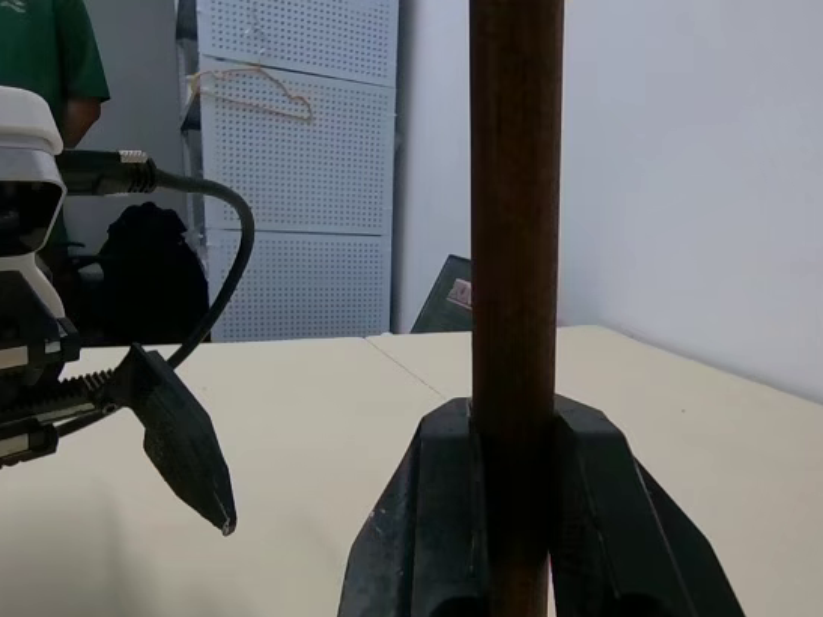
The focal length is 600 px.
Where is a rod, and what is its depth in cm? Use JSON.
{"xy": [513, 224], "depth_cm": 7.5}
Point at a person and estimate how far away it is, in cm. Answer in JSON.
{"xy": [33, 62], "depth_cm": 109.5}
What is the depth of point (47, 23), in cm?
110.6
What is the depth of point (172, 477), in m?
0.183
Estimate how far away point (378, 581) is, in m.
0.062
